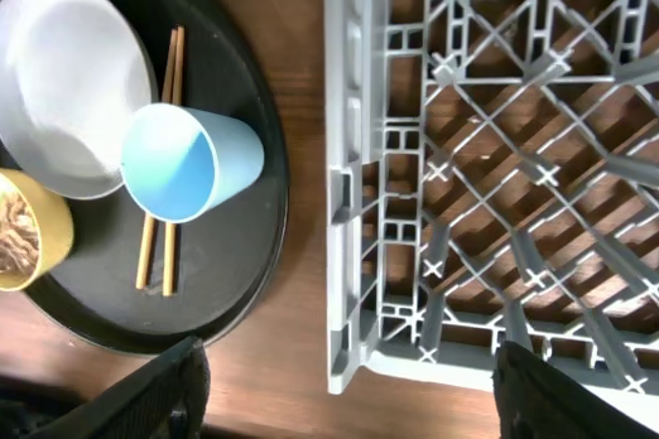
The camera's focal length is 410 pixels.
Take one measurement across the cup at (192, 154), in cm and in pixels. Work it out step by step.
Real size ≈ 7.5 cm
Edge pixels: (178, 222), (202, 111)
Apparent size = √((202 − 178)² + (222 − 111)²) = 114 px
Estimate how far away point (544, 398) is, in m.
0.072
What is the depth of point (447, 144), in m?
0.299
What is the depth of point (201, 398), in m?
0.092
